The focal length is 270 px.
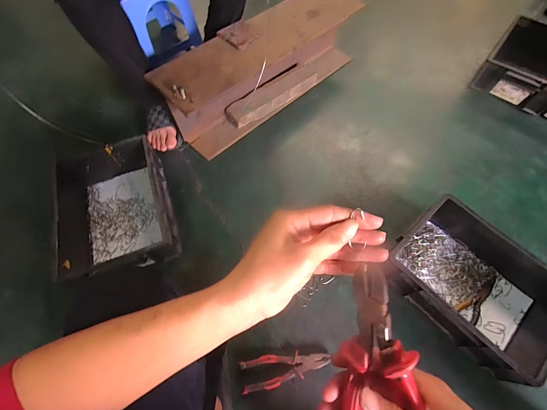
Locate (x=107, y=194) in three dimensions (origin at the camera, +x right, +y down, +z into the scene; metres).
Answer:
(-0.481, -0.030, 0.788)

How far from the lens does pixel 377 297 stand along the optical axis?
20.8 centimetres

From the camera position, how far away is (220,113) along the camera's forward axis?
0.89 meters

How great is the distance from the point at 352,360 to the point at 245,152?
72.5cm

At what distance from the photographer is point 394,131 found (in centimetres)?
91.4

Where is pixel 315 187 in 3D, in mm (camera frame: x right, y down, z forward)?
(123, -52, 792)

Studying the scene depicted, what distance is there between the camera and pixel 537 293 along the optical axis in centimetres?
64.5

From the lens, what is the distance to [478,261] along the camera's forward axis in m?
0.70

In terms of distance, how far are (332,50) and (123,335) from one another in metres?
1.10

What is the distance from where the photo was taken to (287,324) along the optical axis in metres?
0.62

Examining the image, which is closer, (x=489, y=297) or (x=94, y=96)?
(x=489, y=297)

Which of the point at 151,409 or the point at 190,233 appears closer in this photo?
the point at 151,409

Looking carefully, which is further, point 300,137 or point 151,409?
point 300,137

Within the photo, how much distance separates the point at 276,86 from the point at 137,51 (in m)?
0.40

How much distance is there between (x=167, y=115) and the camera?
33.19 inches

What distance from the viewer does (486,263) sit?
69.5 cm

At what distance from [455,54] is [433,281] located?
106.0 centimetres

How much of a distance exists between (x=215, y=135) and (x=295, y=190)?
336 millimetres

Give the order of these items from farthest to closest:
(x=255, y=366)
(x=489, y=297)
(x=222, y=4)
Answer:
1. (x=222, y=4)
2. (x=489, y=297)
3. (x=255, y=366)

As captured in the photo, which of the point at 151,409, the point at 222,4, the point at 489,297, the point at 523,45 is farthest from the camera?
the point at 523,45

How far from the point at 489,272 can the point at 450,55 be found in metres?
0.99

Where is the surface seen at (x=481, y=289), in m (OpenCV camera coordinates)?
(0.507, 0.206, 0.661)

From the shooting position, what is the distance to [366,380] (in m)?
0.22
